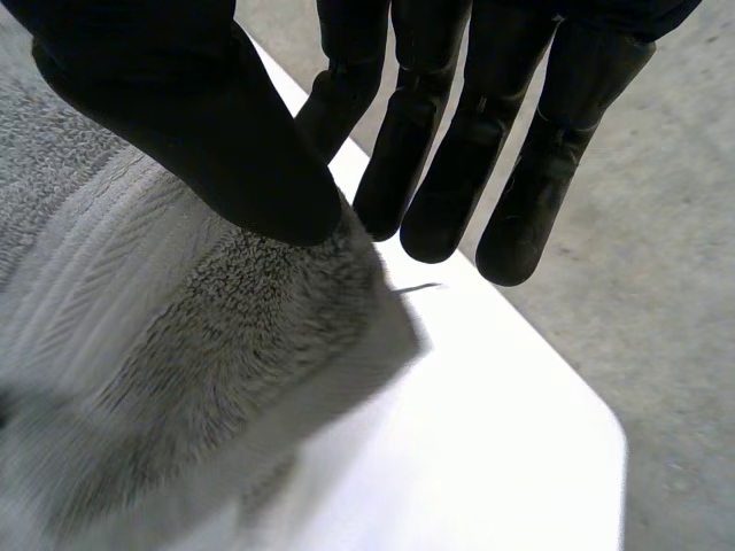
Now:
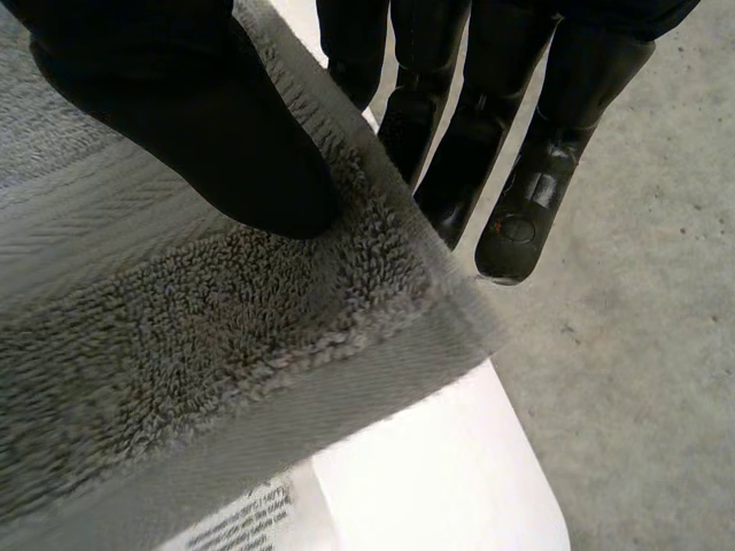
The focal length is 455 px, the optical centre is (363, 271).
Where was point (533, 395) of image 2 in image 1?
[553, 317]
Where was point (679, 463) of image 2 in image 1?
[696, 335]
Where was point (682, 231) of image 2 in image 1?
[634, 132]
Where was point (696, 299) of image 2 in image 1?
[665, 189]
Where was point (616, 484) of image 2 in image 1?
[648, 371]
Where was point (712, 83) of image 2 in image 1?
out of view
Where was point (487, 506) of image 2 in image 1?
[533, 425]
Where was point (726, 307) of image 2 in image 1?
[694, 187]
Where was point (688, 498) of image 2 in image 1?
[713, 363]
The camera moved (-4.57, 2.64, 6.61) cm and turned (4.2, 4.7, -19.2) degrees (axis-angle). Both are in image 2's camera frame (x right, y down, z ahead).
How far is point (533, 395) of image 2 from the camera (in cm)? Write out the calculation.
Match in image 1: (553, 317)
Lens distortion: small
With the camera's turn undone = (553, 317) rotated by (-4.2, -4.7, 19.2) degrees = (483, 402)
Shift in x = 483 - 533 = -50 px
Pixels from centre = 483 - 363 = 120 px
Depth = (focal length · move right - pixels from centre · move ahead) / shift = (455 · (-4.57) - 120 · 6.61) / (-50) = (-2079.35 - 793.2) / (-50) = -2872.55 / (-50) = 57.5 cm
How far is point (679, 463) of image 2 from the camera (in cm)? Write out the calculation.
Match in image 1: (696, 335)
Lens distortion: small
With the camera's turn undone = (696, 335) rotated by (-4.2, -4.7, 19.2) degrees = (606, 462)
Shift in x = 606 - 679 = -73 px
Pixels from centre = 606 - 363 = 243 px
Depth = (focal length · move right - pixels from centre · move ahead) / shift = (455 · (-4.57) - 243 · 6.61) / (-73) = (-2079.35 - 1606.23) / (-73) = -3685.58 / (-73) = 50.5 cm
